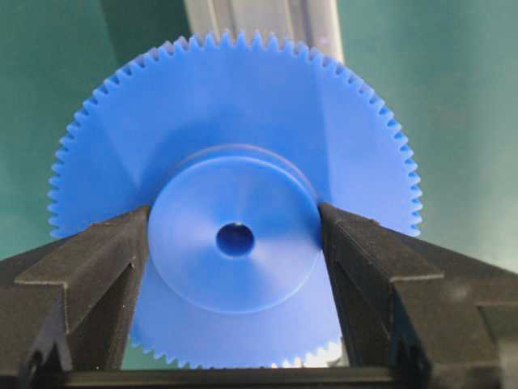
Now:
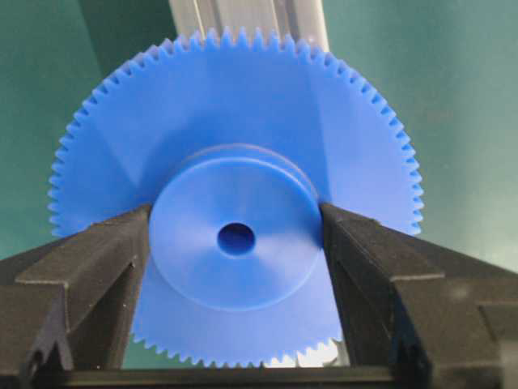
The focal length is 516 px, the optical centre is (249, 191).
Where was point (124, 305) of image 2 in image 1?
on the gripper
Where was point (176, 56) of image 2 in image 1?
moved
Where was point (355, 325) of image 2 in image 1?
on the gripper
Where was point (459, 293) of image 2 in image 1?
on the gripper
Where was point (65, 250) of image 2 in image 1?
on the gripper
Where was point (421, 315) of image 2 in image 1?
on the gripper
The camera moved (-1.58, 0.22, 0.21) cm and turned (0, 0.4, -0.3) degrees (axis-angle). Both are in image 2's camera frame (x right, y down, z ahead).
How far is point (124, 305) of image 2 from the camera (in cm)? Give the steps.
In image 1: it moves with the camera, so can't triangulate
Estimated depth ≈ 13.9 cm
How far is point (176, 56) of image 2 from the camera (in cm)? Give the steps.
In image 1: it moved, so can't triangulate
Estimated depth ≈ 15.1 cm
